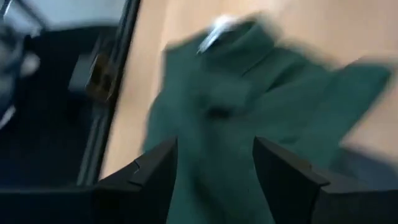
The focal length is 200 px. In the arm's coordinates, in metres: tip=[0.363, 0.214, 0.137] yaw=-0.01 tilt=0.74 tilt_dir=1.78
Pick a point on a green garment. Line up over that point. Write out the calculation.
Green garment: at (211, 112)
Going straight down, the gripper lands at: (229, 167)
Error right in the picture ≈ -0.019 m
Error up in the picture ≈ 0.065 m
Picture right, in the arm's axes = (cos(yaw), sin(yaw)) = (cos(-0.01), sin(-0.01)) = (1.000, -0.010)
Picture up, in the arm's axes = (-sin(yaw), cos(yaw)) = (0.010, 1.000)
Move = error right * picture right + error up * picture up = -0.019 * (1.000, -0.010) + 0.065 * (0.010, 1.000) = (-0.018, 0.065) m
New position = tip + move = (0.363, 0.214) + (-0.018, 0.065) = (0.345, 0.279) m
Distance to move = sqrt((-0.018)^2 + 0.065^2) = 0.067 m
Lined up already (within 0.02 m)? 0.067 >= 0.02, so no
